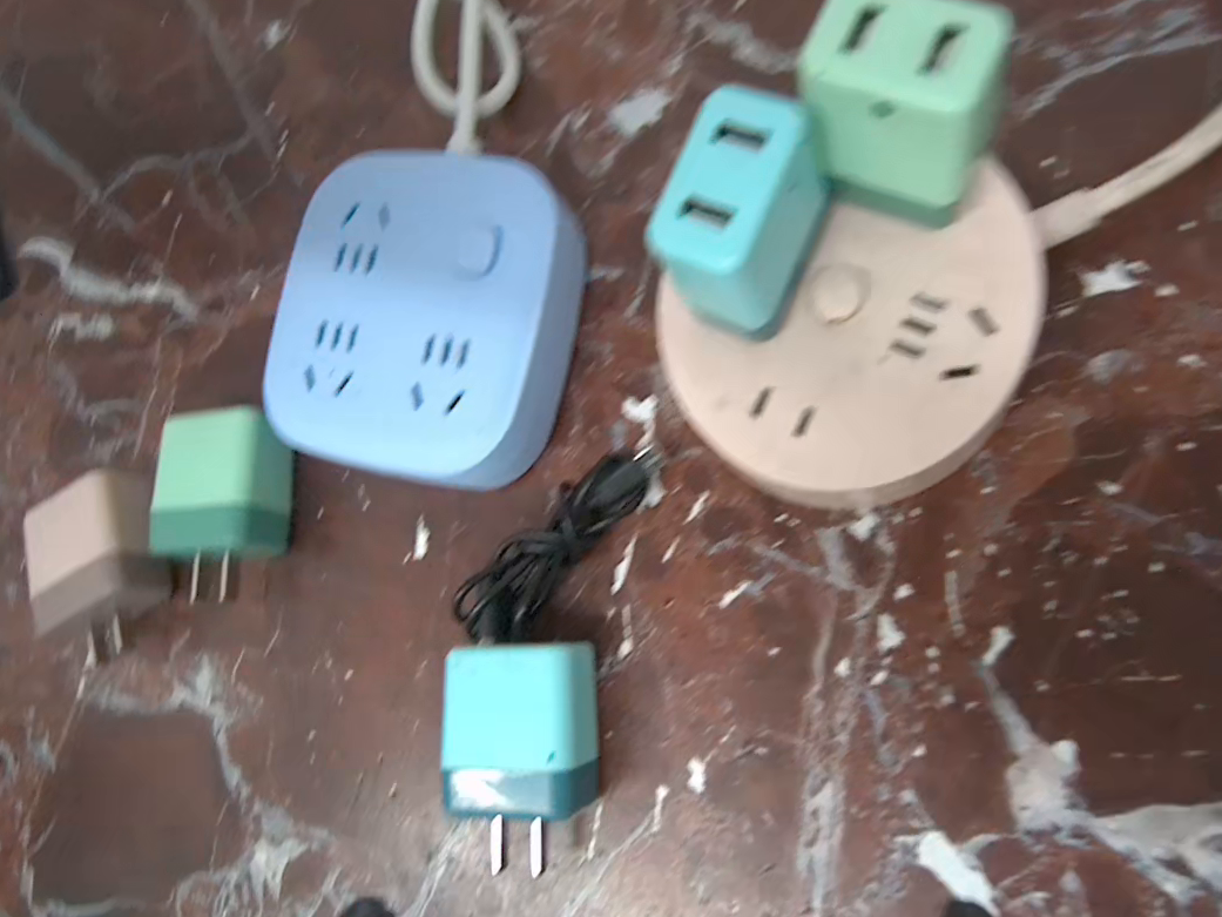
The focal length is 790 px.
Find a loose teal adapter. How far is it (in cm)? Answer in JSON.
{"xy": [520, 732], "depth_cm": 22.3}
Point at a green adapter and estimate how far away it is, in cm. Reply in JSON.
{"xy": [221, 487], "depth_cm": 26.9}
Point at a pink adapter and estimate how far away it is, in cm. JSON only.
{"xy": [86, 555], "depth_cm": 28.2}
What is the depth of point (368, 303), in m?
0.26
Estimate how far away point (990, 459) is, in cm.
22.3
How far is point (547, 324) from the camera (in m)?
0.24
